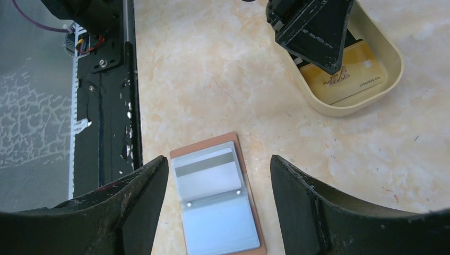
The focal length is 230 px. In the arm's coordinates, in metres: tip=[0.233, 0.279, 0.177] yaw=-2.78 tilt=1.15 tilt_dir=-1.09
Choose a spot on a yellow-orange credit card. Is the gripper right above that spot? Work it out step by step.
Yellow-orange credit card: at (360, 74)
Spot straight below the gripper: (254, 176)
Offset right in the image ~ 0.137 m
Offset up in the image ~ 0.119 m
Image right, in the arm's axes = (cos(yaw), sin(yaw)) = (cos(-2.78), sin(-2.78)) = (-0.935, -0.354)
Image up, in the arm's axes = (-sin(yaw), cos(yaw)) = (0.354, -0.935)
Move = offset right * image right + offset up * image up = 0.137 * (-0.935, -0.354) + 0.119 * (0.354, -0.935) = (-0.086, -0.160) m
Target = tip + move = (0.233, 0.279) + (-0.086, -0.160) = (0.147, 0.119) m
Length of the move = sqrt((-0.086)**2 + (-0.160)**2) = 0.182 m
Lined up (within 0.02 m)? 0.182 >= 0.02, so no
